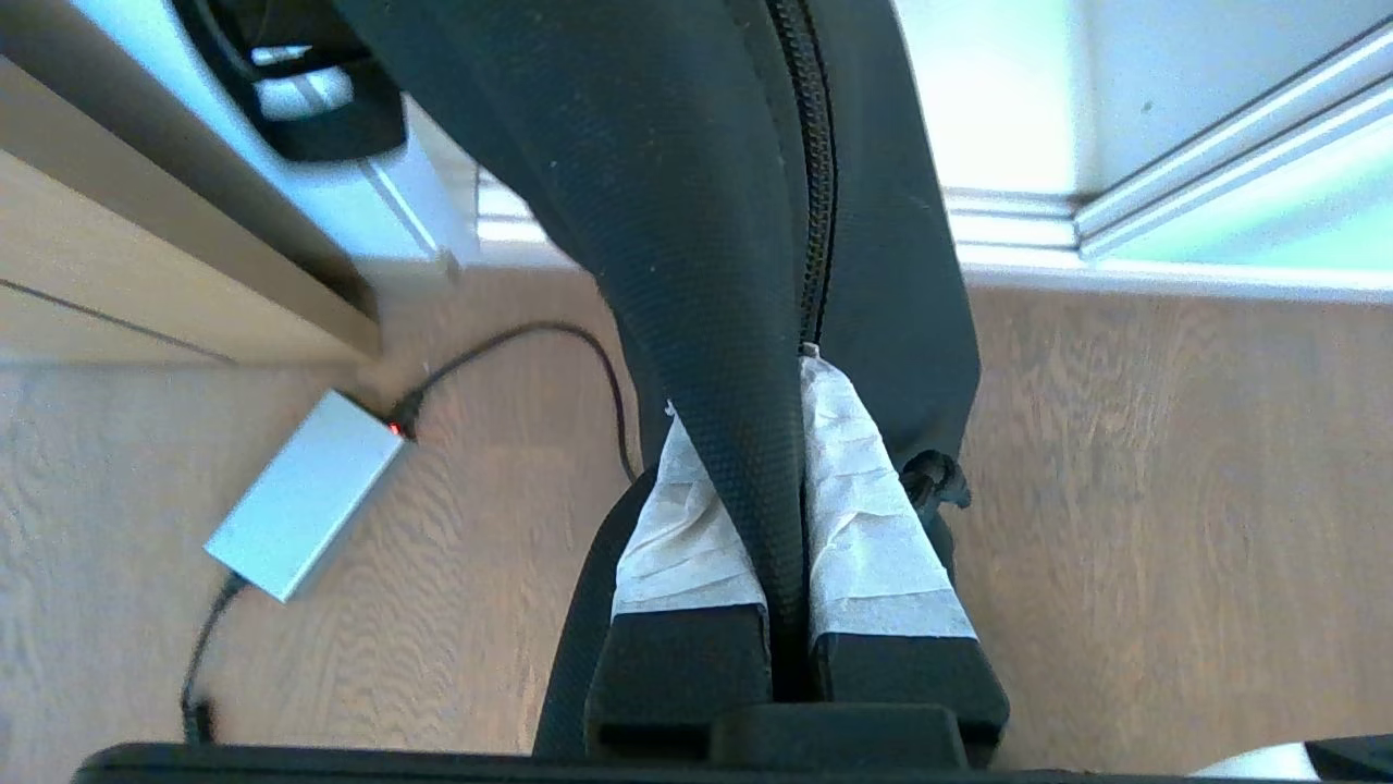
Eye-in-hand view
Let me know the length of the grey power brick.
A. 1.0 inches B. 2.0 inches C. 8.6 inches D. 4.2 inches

C

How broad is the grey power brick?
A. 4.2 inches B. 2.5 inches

A

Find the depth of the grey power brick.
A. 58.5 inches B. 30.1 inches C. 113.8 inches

B

